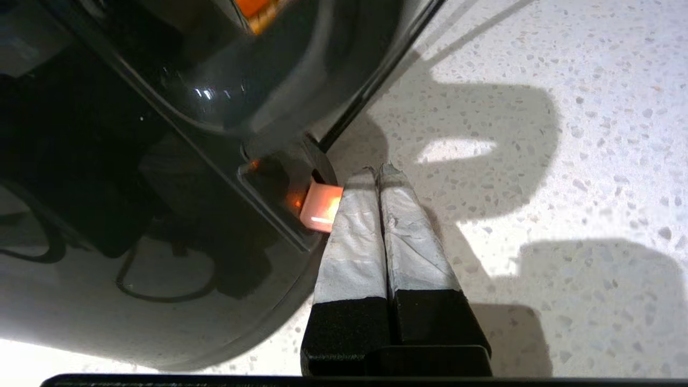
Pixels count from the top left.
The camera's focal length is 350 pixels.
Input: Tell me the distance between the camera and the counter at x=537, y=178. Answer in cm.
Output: Approx. 16.6 cm.
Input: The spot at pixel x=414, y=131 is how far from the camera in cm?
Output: Approx. 20.1 cm.
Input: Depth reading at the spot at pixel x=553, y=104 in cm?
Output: Approx. 18.6 cm.
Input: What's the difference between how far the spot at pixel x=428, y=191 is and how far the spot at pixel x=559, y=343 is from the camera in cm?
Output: Approx. 4.8 cm.
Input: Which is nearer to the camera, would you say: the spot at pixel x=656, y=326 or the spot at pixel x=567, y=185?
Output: The spot at pixel x=656, y=326.
